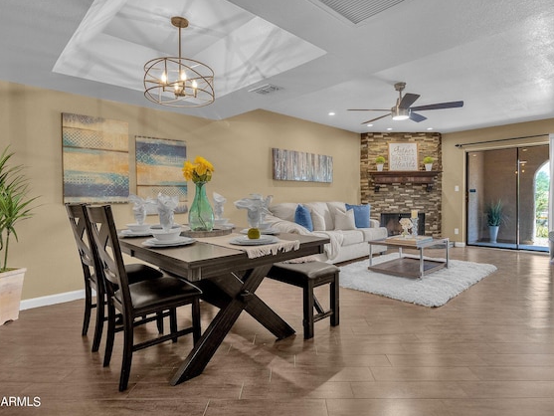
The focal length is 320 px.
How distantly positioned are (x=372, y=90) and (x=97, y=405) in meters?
4.24

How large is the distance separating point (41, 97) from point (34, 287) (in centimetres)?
192

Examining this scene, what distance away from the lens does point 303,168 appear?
583cm

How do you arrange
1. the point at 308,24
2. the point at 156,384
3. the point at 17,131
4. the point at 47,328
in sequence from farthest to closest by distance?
the point at 17,131, the point at 47,328, the point at 308,24, the point at 156,384

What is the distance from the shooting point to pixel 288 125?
18.5ft

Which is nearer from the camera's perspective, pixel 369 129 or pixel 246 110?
pixel 246 110

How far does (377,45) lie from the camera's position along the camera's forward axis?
2.44 metres

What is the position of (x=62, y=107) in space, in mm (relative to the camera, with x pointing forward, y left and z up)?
(3422, 2257, 1053)

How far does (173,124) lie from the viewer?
425cm

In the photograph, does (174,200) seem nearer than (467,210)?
Yes

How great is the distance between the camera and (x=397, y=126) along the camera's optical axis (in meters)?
6.39

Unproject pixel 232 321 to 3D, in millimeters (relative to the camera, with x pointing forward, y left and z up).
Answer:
(2059, 286, -735)

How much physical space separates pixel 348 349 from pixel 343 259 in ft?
9.11

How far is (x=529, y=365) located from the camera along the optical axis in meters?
1.92

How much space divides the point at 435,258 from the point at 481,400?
4196mm

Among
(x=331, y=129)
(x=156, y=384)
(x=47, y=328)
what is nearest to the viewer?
(x=156, y=384)

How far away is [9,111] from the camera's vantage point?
10.3 ft

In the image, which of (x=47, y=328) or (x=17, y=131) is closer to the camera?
(x=47, y=328)

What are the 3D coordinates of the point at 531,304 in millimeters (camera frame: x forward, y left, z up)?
(3032, -2503, -942)

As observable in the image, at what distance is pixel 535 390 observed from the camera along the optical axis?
1672 mm

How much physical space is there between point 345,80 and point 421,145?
4479mm

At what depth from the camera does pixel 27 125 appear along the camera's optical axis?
323 cm

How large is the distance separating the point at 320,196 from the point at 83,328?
455 cm
